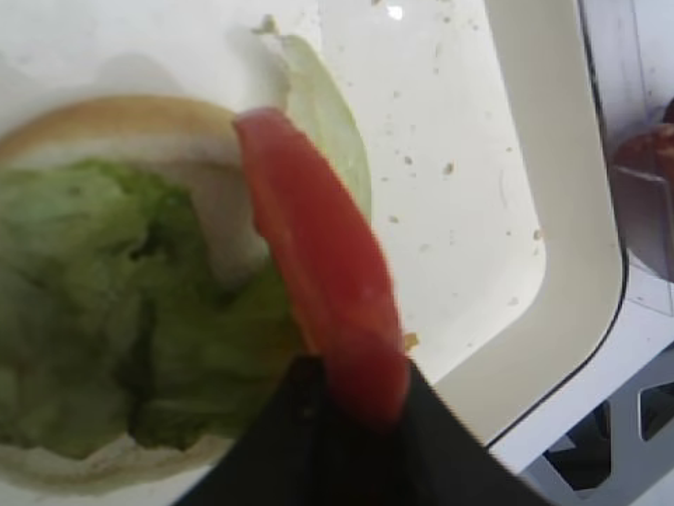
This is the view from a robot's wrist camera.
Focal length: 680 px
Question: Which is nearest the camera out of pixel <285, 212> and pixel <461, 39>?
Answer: Pixel <285, 212>

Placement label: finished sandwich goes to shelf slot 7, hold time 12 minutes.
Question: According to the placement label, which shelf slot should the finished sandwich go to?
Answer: Slot 7

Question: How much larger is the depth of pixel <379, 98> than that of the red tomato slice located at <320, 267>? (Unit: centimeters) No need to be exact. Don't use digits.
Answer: Seven centimetres

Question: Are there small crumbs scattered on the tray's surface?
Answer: Yes, several crumbs

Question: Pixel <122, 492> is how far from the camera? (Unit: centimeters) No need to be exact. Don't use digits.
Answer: Eighteen centimetres

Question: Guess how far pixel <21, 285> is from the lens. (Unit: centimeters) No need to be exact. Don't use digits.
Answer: Twelve centimetres

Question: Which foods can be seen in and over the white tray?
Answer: Bun, lettuce and a tomato slice

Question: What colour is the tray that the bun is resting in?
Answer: The tray is white.

